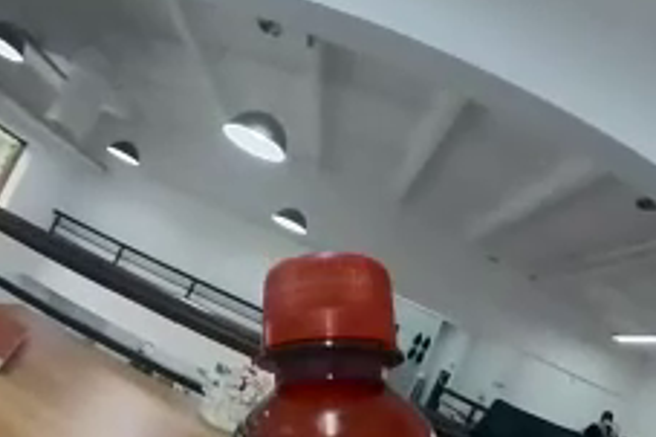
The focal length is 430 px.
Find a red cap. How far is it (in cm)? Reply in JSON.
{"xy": [319, 296], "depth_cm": 9.2}
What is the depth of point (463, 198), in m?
5.33
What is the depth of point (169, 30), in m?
4.21
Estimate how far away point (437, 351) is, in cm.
676.8
